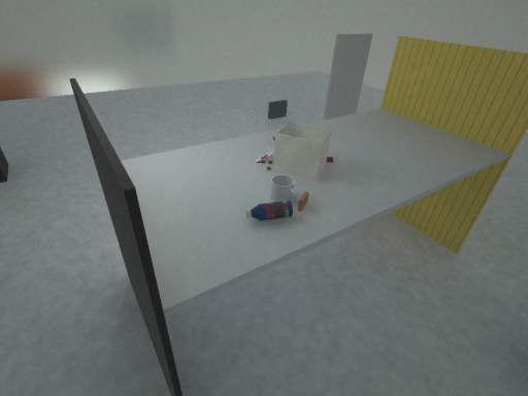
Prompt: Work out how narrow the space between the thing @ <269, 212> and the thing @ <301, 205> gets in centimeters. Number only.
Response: 3.9

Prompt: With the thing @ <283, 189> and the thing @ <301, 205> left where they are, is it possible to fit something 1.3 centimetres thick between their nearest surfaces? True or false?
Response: true

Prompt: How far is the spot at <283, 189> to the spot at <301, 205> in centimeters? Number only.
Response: 9.3

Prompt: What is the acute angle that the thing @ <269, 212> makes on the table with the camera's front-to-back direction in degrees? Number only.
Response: 74

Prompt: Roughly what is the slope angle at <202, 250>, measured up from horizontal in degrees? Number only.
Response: 0

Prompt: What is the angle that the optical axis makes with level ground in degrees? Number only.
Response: 34

